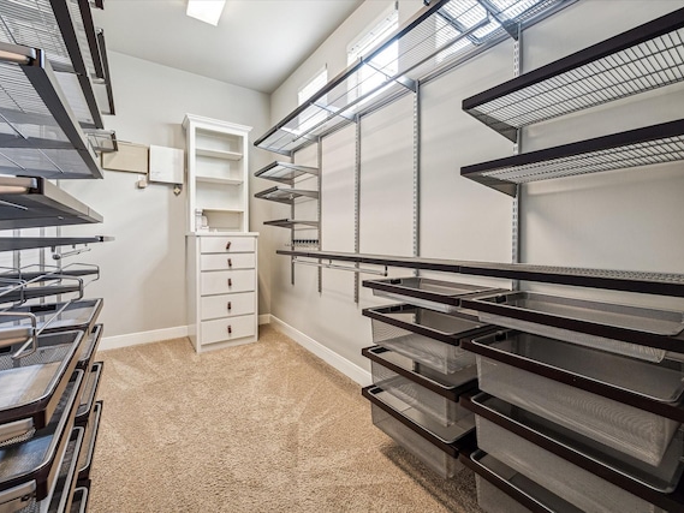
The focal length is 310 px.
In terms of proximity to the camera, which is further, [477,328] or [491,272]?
[477,328]

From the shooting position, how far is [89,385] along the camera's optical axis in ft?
4.13

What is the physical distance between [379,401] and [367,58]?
1.58 meters

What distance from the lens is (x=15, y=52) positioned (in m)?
0.49

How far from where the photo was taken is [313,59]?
2786 millimetres

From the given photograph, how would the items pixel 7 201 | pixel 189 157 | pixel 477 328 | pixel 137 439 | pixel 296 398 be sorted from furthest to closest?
pixel 189 157, pixel 296 398, pixel 137 439, pixel 477 328, pixel 7 201

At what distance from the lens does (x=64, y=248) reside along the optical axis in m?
2.71

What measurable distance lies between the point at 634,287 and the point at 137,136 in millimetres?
3600

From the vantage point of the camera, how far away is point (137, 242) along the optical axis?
2.96 meters

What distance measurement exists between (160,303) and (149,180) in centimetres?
120

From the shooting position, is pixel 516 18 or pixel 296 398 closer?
pixel 516 18

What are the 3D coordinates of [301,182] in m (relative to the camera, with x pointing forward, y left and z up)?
(2.95, 0.39, 0.70)

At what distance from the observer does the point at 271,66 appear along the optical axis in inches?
119

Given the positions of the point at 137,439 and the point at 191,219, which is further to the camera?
the point at 191,219

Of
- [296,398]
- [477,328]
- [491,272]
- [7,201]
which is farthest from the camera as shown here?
[296,398]

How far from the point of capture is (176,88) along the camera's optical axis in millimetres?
3079

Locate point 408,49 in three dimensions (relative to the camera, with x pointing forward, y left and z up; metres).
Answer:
(1.53, -0.32, 1.01)

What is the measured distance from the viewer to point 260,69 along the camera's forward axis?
3.06m

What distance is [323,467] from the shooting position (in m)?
1.39

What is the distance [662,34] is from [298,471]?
1.84m

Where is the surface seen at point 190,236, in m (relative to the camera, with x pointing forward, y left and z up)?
(2.95, 1.44, 0.19)

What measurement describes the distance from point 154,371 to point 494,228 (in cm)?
252

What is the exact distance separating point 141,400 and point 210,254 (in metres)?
1.24
